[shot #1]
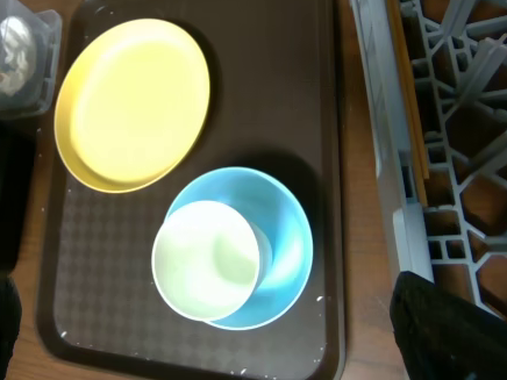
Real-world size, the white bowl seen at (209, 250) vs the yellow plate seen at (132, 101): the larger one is the yellow plate.
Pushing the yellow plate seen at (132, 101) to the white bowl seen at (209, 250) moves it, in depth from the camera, closer
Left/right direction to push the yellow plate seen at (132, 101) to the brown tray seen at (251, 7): right.
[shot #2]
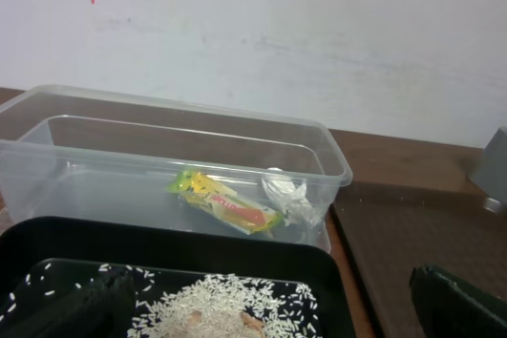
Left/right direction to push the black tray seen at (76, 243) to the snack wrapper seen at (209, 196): right.
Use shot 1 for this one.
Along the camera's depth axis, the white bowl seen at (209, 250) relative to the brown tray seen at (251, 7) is closer.
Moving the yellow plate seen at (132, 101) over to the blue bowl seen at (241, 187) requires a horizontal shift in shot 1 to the right.
